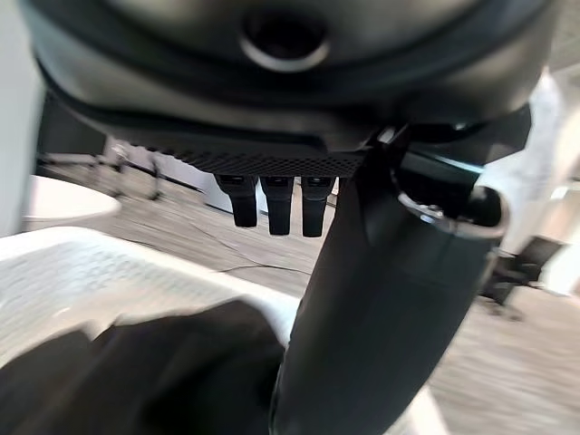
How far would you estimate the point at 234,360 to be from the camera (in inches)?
4.71

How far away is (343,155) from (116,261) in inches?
11.27

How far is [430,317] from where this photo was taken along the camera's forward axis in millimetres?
69

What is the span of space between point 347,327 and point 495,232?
0.043 m

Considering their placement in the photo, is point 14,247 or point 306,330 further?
point 14,247

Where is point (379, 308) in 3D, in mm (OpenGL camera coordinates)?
(20, -21, -71)

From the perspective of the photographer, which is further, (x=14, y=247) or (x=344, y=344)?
(x=14, y=247)

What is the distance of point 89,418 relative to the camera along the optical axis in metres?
0.170

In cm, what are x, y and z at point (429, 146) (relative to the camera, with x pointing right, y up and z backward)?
(2.7, 1.7, -5.9)

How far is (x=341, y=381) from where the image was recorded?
83mm

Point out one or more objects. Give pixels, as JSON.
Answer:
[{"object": "dark cloth", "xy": [136, 371]}]

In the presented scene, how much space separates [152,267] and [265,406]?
21.3 centimetres

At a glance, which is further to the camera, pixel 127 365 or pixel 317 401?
pixel 127 365

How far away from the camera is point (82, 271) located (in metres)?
0.260

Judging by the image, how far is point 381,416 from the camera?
8.5 centimetres

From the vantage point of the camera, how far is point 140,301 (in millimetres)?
280

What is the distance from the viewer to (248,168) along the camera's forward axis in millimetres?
83

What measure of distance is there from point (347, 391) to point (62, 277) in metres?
0.280
